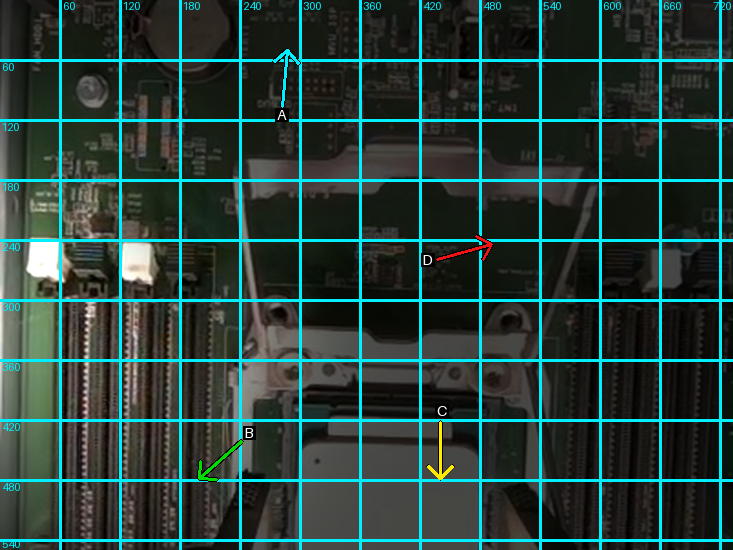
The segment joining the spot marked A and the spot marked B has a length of 107 mm.
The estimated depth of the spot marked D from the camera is 177 mm.
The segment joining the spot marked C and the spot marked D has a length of 57 mm.
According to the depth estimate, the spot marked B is 177 mm from the camera.
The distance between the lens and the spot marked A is 175 mm.
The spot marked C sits 171 mm from the camera.
